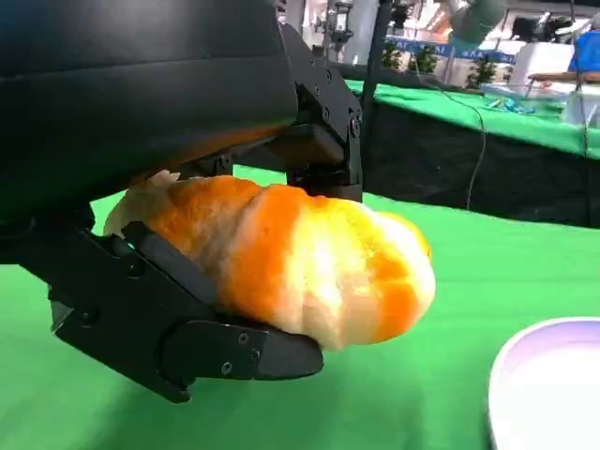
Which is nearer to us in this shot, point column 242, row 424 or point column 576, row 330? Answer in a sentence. Between point column 242, row 424 and point column 576, row 330, the one more in the foreground is point column 242, row 424.
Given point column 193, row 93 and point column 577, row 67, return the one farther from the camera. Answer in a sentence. Of point column 193, row 93 and point column 577, row 67, the more distant from the viewpoint is point column 577, row 67.
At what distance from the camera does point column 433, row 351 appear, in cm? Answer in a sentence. Point column 433, row 351 sits 21.2 cm from the camera.
